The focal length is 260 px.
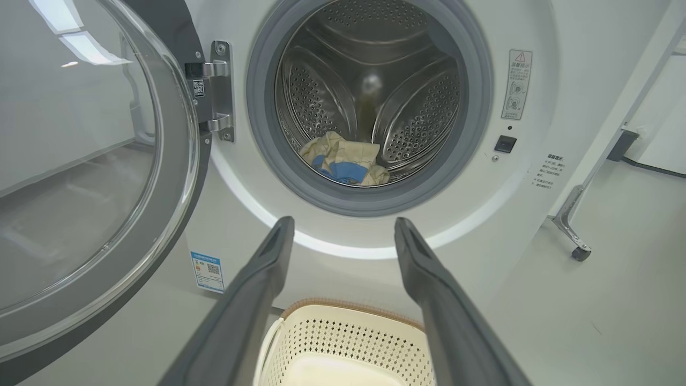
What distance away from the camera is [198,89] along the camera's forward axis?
31.1 centimetres

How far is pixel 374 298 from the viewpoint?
49.2cm

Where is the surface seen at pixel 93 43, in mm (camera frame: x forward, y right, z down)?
(185, -184, -106)

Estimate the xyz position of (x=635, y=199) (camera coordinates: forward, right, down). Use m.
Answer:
(1.620, 1.891, 0.081)

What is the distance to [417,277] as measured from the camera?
0.082 m

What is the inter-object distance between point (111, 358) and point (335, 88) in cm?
71.7

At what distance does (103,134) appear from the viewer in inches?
8.65

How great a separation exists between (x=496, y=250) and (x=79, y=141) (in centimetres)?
50.4

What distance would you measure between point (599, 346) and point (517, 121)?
2.362ft

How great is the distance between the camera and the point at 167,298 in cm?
57.1

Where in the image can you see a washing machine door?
[184,160]

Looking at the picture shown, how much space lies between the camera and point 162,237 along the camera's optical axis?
239mm

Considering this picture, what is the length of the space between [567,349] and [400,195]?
62.9 cm

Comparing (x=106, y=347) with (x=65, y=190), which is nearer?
(x=65, y=190)

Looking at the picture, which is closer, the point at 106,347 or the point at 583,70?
the point at 583,70

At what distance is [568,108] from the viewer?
0.962ft

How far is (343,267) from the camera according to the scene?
0.468 metres

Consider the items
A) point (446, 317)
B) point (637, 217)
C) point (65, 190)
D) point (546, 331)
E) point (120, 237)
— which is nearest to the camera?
point (446, 317)

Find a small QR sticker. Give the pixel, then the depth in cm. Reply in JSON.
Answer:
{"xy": [198, 88], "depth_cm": 31.0}
